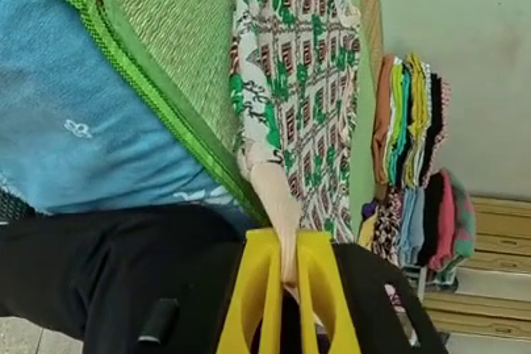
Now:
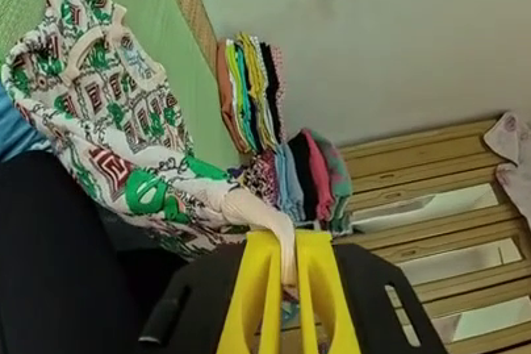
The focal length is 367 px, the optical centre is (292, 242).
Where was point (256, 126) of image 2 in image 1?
[403, 164]
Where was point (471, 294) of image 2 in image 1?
out of view
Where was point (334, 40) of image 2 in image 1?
[505, 89]
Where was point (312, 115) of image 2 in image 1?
[456, 160]
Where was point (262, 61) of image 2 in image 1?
[429, 94]
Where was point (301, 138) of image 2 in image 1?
[438, 180]
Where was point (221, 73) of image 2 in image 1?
[382, 94]
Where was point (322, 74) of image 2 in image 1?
[480, 119]
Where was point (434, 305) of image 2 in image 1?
out of view
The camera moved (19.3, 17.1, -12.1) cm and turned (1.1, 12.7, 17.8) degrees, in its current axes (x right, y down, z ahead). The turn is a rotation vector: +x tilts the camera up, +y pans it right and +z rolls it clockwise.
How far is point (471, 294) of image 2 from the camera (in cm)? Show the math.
Same point in image 1: out of view, so can't triangulate
Depth: about 239.9 cm
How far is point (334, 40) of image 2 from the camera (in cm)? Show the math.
Same point in image 1: (505, 89)
Lens distortion: too large to triangulate
Depth: about 193.1 cm
